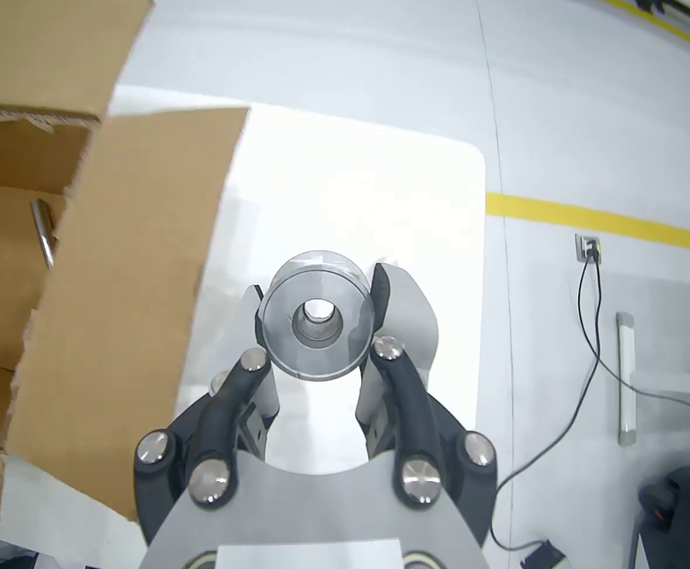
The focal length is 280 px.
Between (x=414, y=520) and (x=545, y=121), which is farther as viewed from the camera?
(x=545, y=121)

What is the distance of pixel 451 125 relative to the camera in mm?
1163

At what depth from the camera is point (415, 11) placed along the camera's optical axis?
1.253m

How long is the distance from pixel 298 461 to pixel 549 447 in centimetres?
96.3

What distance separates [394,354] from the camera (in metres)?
0.082

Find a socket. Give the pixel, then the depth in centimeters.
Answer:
(590, 248), 110.2 centimeters

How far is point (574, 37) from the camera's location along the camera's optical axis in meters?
1.387

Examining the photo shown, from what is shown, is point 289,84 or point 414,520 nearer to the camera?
point 414,520

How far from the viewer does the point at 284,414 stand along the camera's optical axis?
320 mm

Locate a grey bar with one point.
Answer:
(626, 375)

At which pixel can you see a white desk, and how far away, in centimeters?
(338,189), 37.7 centimeters

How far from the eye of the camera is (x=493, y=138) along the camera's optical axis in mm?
1182

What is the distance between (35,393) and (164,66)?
4.469 feet

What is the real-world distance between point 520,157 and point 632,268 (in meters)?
0.627

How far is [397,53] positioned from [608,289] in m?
1.298

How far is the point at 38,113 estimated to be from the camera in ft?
0.590

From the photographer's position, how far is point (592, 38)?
1411 mm

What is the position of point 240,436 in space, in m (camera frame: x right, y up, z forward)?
(-0.027, -0.039, 0.072)

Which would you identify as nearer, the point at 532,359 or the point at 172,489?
the point at 172,489

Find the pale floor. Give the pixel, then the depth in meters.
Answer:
(372, 34), 1.188 meters

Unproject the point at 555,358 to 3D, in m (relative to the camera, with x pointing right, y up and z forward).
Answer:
(0.706, -0.256, 0.973)

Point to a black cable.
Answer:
(583, 329)
